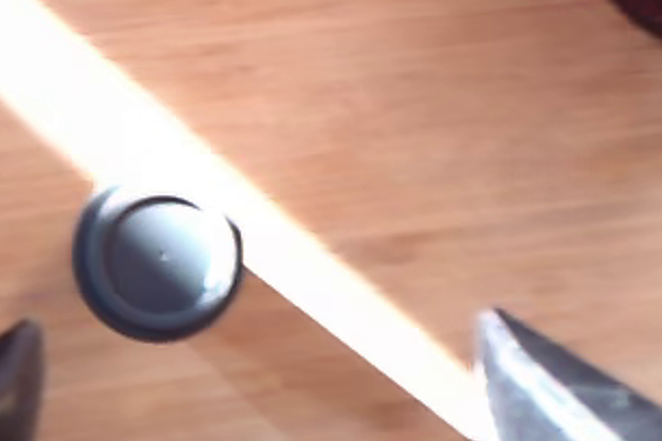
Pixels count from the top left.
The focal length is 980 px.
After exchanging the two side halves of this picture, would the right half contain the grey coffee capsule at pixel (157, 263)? yes
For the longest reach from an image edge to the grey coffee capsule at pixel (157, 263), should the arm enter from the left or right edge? right
